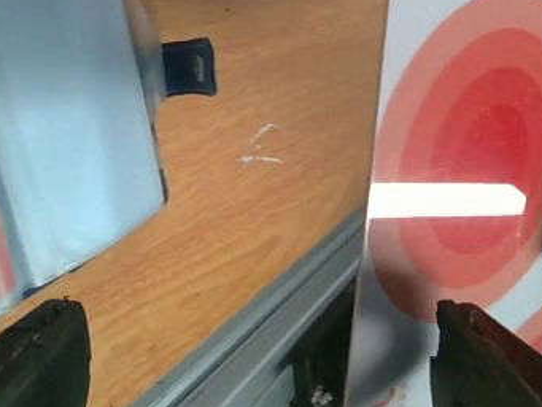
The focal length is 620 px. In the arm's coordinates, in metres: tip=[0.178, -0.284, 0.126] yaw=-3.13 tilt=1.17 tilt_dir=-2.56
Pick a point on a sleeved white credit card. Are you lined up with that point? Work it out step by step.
Sleeved white credit card: pixel (488, 65)
Spot straight below the gripper: (259, 336)
Error right in the image ≈ 0.011 m
Error up in the image ≈ 0.042 m
Image right, in the arm's axes = (cos(yaw), sin(yaw)) = (cos(-3.13), sin(-3.13)) = (-1.000, -0.012)
Image up, in the arm's axes = (-sin(yaw), cos(yaw)) = (0.012, -1.000)
Move = error right × image right + error up × image up = 0.011 × (-1.000, -0.012) + 0.042 × (0.012, -1.000) = (-0.010, -0.042) m
New position = tip + move = (0.178, -0.284) + (-0.010, -0.042) = (0.168, -0.326) m
Distance to move = √((-0.010)² + (-0.042)²) = 0.043 m
Lined up (within 0.02 m)? 0.043 ≥ 0.02, so no
